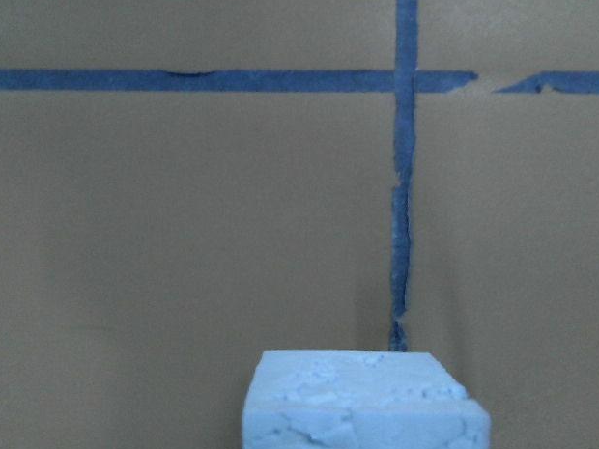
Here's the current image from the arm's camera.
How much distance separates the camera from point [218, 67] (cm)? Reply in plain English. 20.8cm from the camera.
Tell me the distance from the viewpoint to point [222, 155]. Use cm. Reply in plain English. Somewhere near 20.8cm.
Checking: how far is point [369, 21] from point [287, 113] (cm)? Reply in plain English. Roughly 5.7cm in a straight line.
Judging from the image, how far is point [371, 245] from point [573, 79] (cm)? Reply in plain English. Roughly 11.8cm in a straight line.
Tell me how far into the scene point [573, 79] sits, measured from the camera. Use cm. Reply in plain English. Around 19.9cm.
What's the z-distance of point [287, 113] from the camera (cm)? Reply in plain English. Roughly 20.6cm from the viewpoint.
